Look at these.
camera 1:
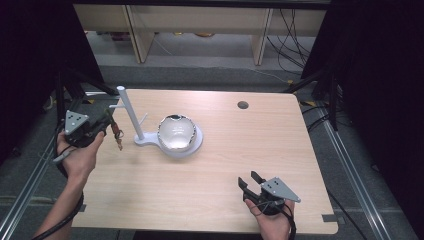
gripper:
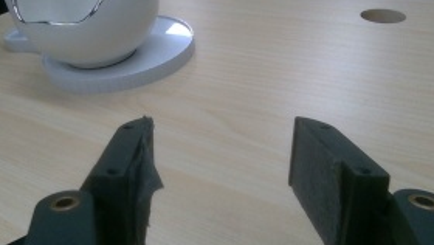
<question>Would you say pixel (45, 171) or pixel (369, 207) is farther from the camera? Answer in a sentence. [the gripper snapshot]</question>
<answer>Looking at pixel (45, 171) and pixel (369, 207), the one further back is pixel (45, 171).</answer>
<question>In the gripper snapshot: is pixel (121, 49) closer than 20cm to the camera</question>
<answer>no</answer>
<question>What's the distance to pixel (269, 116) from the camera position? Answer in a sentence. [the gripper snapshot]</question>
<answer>Looking through the camera, pixel (269, 116) is about 27cm away.</answer>
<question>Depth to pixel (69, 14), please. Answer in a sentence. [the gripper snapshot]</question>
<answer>The camera sees pixel (69, 14) at a depth of 34cm.</answer>
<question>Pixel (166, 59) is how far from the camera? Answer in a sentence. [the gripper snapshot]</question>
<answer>Looking through the camera, pixel (166, 59) is about 32cm away.</answer>
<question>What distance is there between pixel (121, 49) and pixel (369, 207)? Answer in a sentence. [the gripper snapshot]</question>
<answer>Measured in 3D, the distance from pixel (121, 49) to pixel (369, 207) is 27cm.</answer>
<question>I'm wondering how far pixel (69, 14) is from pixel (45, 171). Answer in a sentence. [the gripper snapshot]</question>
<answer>Measured point to point, pixel (45, 171) and pixel (69, 14) are 19cm apart.</answer>
